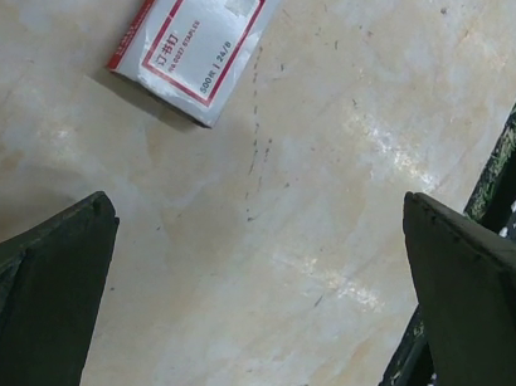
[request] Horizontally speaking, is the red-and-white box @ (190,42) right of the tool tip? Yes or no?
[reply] no
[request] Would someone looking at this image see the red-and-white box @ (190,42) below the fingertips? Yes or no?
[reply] No.
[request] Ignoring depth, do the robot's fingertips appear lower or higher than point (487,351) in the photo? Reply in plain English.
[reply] In the photo, the robot's fingertips appear higher than point (487,351).
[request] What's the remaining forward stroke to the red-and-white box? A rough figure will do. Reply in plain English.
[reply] Along the gripper's pointing direction, the red-and-white box lies ahead of the fingertips by 5 cm.
